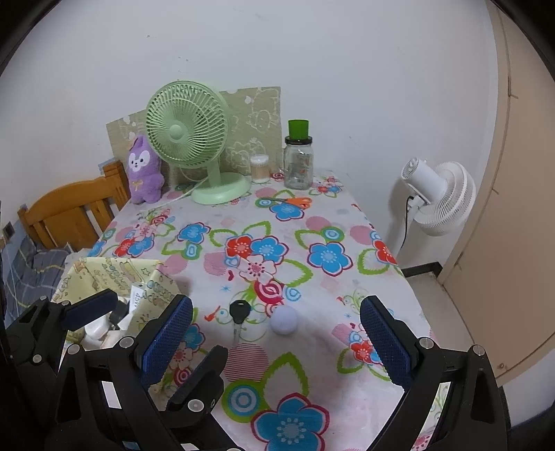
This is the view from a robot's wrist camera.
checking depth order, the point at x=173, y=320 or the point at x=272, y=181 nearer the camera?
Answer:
the point at x=173, y=320
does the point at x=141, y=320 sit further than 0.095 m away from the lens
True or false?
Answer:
true
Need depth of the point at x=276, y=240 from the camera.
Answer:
0.413 m
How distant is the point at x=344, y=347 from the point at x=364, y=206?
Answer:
0.672 m
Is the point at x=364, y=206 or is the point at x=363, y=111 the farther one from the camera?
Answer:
the point at x=364, y=206
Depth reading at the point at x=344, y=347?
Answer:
0.241 m
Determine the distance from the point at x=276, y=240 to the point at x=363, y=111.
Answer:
0.522 m
